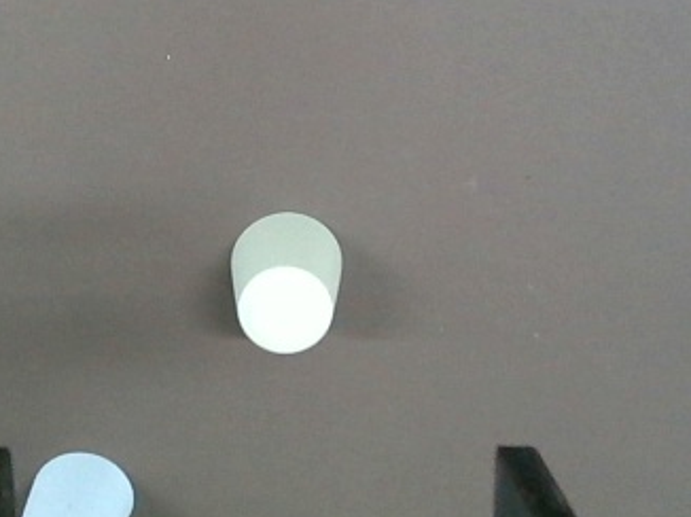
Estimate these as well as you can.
What's the z-distance of the surface at (217, 359) from the camera, in millimetres? Leave out the unit.
592
Depth estimate for the surface at (545, 479), please. Use millimetres. Leave out the unit.
138
How much distance separates the camera from the surface at (136, 448), in millimetres? Leave out the unit.
613
Tell me: the surface at (520, 416) or the surface at (516, 43), which is nearer the camera?
surface at (516, 43)
please estimate depth for the surface at (431, 284)
Use millimetres. Leave out the unit.
583
